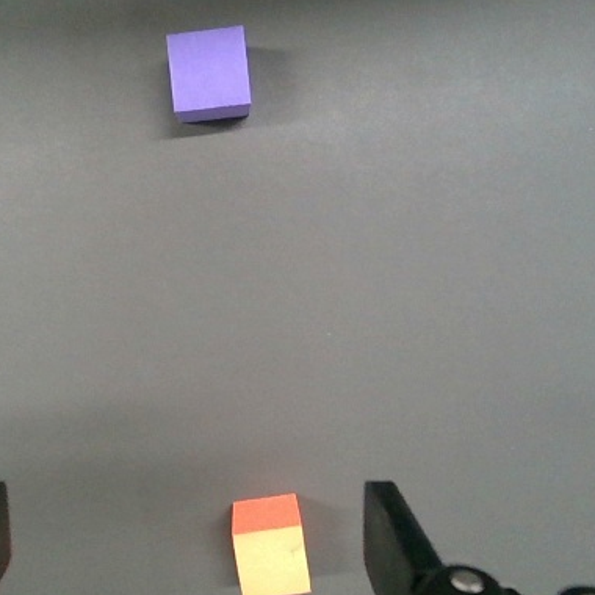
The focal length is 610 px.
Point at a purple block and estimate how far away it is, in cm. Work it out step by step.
Location: (207, 60)
Edges: (171, 78), (248, 70)
Apparent span = sqrt((248 - 171)**2 + (78 - 70)**2) = 77 px
Physical span ~ 6.0 cm
Distance = focal length * physical span / apparent span = 610 * 6.0 / 77 = 47.5 cm
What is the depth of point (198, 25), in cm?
52.8
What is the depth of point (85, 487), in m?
0.586
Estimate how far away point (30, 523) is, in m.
0.593
